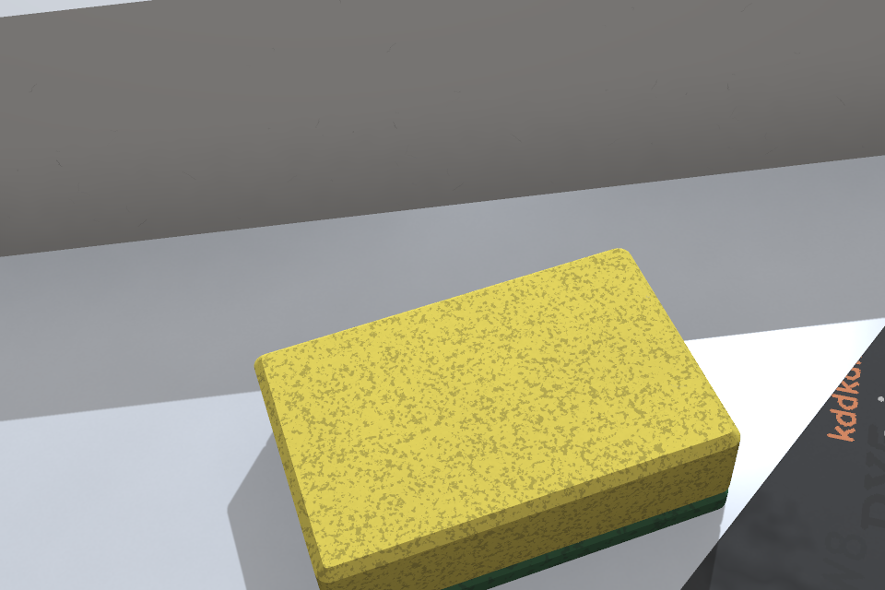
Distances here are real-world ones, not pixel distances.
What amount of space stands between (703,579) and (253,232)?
0.149 m

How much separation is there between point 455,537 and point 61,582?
3.57 inches

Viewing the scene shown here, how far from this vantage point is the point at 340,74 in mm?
281

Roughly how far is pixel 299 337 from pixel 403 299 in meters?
0.028

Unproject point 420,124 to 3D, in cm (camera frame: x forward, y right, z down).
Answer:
(29.5, -0.5, -4.3)

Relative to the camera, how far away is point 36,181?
297 millimetres

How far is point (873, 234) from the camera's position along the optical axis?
30.1 centimetres

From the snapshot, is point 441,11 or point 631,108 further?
point 631,108

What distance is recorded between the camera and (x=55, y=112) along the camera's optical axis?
0.922 ft

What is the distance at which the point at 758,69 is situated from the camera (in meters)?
0.292

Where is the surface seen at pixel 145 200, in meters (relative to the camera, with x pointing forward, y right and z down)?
(0.306, -0.078, -0.025)

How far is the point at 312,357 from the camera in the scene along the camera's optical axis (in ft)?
0.826

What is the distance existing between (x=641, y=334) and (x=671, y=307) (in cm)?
4.3

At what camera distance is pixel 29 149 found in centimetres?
28.9

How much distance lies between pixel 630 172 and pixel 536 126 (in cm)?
3.2

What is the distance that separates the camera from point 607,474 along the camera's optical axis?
22.8cm

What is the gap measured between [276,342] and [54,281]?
0.066 metres

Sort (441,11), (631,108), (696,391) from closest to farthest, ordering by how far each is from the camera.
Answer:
(696,391), (441,11), (631,108)

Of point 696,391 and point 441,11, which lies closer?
point 696,391

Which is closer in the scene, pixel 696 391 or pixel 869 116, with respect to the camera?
pixel 696 391

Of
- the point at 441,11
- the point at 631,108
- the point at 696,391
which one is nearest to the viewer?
the point at 696,391

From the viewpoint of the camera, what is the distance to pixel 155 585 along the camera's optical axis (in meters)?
0.250

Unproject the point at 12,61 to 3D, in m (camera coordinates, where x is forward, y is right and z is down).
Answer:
(0.269, -0.099, -0.054)
